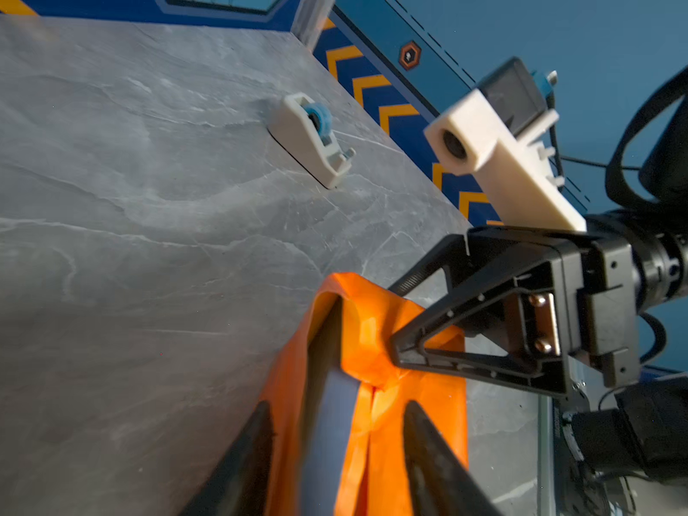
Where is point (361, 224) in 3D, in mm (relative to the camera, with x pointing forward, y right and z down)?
(393, 23, -43)

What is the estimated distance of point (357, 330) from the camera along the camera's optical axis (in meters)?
0.137

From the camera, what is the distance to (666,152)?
0.489 feet

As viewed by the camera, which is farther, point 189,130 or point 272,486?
point 189,130

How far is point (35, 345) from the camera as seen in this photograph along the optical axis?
0.169 m

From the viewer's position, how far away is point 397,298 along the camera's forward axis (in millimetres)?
163

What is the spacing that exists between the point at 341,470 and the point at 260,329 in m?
0.159

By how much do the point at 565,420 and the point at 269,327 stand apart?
16.66 inches

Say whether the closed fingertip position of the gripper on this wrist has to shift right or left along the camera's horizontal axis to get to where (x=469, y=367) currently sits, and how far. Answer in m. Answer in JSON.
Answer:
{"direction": "right", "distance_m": 0.064}

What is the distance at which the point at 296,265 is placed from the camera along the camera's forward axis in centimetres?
30.1

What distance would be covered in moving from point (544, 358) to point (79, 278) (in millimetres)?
282

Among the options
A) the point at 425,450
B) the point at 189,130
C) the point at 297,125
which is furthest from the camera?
the point at 297,125

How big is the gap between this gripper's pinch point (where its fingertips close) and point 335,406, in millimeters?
21

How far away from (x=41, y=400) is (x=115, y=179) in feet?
0.531

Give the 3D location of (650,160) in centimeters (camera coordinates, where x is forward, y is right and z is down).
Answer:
(15.8, 16.5, -4.9)

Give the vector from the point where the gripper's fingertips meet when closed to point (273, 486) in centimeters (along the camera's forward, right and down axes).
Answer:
(0.7, -2.2, 2.6)

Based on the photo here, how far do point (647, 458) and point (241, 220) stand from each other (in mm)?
482

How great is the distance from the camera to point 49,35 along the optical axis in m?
0.276

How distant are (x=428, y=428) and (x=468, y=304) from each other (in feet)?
0.244

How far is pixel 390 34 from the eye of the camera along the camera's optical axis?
1.853 ft

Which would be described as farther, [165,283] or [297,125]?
[297,125]

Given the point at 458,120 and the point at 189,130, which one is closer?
the point at 458,120

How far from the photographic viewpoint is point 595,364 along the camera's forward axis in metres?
0.137

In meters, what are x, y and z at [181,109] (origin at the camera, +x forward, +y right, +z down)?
(0.320, -0.183, -0.157)

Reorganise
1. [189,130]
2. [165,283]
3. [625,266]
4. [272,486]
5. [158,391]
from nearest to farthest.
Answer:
1. [272,486]
2. [625,266]
3. [158,391]
4. [165,283]
5. [189,130]

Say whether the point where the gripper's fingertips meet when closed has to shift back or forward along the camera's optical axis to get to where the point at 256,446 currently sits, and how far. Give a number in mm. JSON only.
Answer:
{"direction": "back", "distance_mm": 19}

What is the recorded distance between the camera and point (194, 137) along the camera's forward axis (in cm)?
31.1
